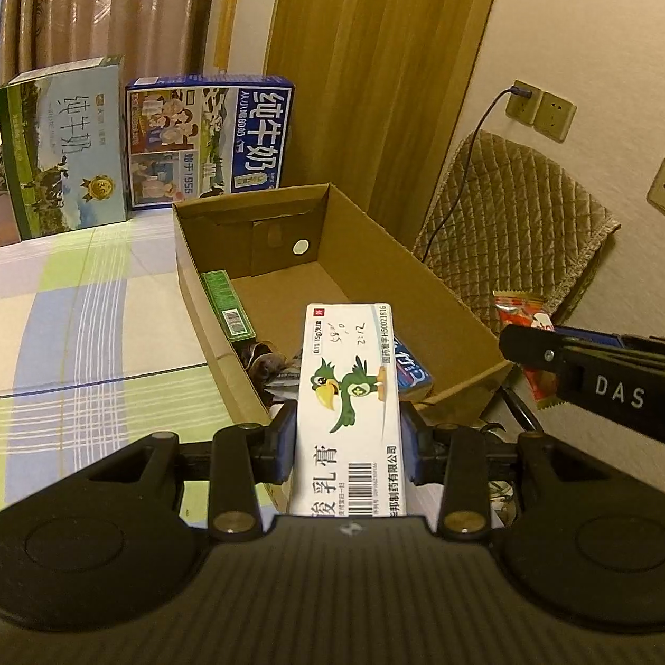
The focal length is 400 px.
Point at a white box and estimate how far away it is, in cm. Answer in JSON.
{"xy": [347, 470], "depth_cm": 12.7}
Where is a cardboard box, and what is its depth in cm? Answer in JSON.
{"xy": [291, 249], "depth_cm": 54.6}
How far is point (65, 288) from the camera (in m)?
0.443
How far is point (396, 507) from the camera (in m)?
0.120
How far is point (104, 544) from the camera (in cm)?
4.6
